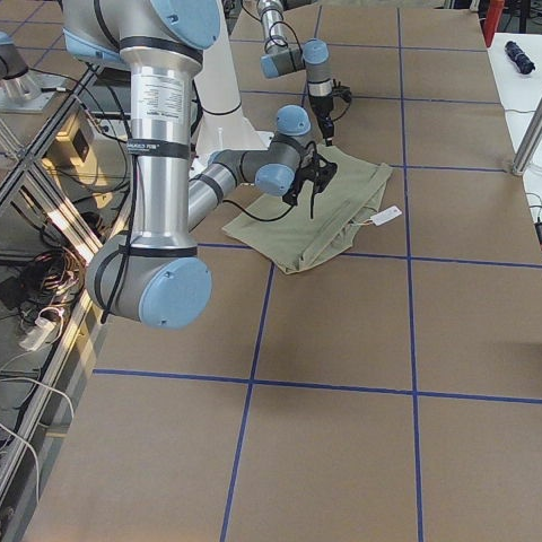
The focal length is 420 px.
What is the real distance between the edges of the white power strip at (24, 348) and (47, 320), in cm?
15.8
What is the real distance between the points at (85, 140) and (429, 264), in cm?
228.2
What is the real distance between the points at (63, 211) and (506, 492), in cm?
187.0
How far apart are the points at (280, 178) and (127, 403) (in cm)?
64.3
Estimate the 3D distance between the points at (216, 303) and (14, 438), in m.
1.180
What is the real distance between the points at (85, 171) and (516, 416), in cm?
257.6
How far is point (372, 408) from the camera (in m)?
0.983
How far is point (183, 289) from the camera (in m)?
0.634
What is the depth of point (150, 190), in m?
0.614
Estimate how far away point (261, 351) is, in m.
1.063
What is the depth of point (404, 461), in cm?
91.8
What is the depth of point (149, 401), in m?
0.991
